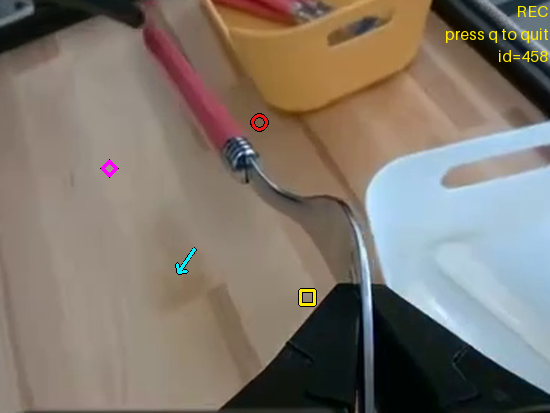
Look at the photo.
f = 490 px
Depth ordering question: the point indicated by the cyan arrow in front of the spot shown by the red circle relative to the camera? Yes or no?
yes

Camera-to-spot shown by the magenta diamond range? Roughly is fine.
about 350 millimetres

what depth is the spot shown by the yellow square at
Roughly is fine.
about 269 millimetres

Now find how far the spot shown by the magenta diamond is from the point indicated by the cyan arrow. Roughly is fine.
about 102 millimetres

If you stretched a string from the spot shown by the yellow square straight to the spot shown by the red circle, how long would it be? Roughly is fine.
about 137 millimetres

